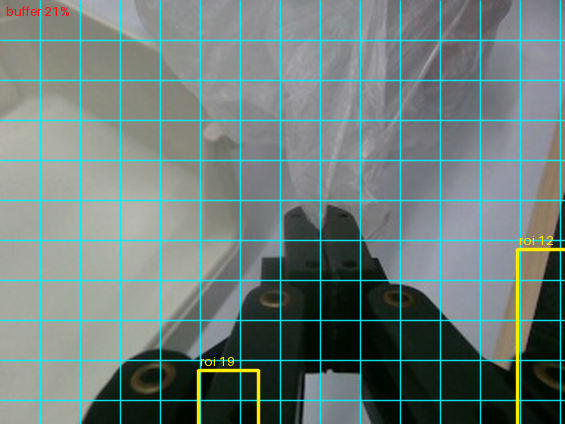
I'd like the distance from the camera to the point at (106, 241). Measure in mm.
212 millimeters
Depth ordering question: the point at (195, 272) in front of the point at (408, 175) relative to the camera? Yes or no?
Yes
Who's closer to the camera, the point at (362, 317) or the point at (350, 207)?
The point at (362, 317)
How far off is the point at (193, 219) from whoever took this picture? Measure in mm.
223 millimeters
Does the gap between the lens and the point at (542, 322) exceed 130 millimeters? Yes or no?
Yes
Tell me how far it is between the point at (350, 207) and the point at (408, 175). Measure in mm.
148 millimeters
